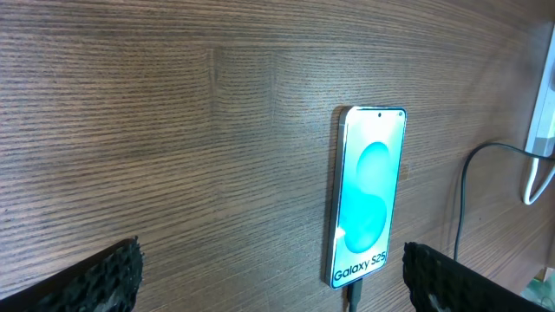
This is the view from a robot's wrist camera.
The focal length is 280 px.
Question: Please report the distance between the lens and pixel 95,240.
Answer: I'd say 5.0 inches.

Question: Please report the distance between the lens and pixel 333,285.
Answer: I'd say 8.8 inches.

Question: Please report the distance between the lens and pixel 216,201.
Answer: I'd say 6.2 inches.

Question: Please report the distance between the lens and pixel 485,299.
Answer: I'd say 2.5 inches.

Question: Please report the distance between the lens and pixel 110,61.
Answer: I'd say 4.6 inches.

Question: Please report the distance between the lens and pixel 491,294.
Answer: I'd say 2.5 inches.

